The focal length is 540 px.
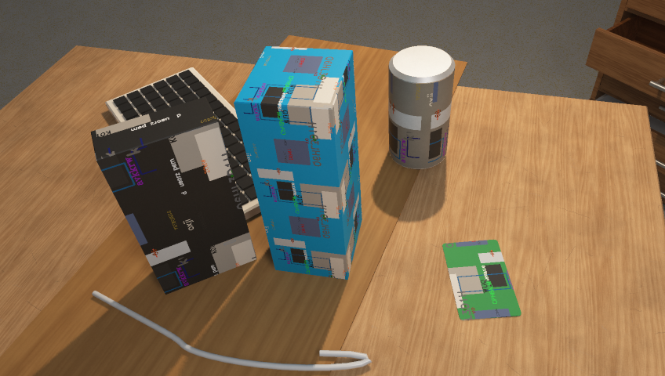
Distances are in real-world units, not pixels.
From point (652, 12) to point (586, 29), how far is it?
94.0 cm

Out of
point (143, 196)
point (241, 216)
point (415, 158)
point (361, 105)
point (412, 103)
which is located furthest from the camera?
point (361, 105)

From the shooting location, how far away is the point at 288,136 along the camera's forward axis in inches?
15.49

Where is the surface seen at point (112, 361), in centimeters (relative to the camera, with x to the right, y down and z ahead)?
(-19.0, 15.0, 46.5)

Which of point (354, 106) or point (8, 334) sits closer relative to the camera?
point (354, 106)

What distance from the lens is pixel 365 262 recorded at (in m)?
0.520

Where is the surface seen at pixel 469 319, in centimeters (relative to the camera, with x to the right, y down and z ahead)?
(11.9, 11.4, 47.0)

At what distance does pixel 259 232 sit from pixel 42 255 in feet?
0.743

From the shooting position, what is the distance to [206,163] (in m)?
0.432

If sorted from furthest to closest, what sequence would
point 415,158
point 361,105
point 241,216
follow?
point 361,105
point 415,158
point 241,216

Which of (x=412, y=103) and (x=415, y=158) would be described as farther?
(x=415, y=158)

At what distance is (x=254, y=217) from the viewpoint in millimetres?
573

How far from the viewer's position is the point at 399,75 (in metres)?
0.529

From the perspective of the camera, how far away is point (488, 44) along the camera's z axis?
2075mm

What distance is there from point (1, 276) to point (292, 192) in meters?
0.333

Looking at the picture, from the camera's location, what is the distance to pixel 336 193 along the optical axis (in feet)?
1.395

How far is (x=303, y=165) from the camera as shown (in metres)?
0.411

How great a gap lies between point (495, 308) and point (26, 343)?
42.0cm

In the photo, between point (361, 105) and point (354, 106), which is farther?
point (361, 105)

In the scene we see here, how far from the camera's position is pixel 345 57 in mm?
411

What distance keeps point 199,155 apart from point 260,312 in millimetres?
158

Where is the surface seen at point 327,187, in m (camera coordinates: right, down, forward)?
(-0.004, 0.000, 0.423)

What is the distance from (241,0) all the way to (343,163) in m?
2.283
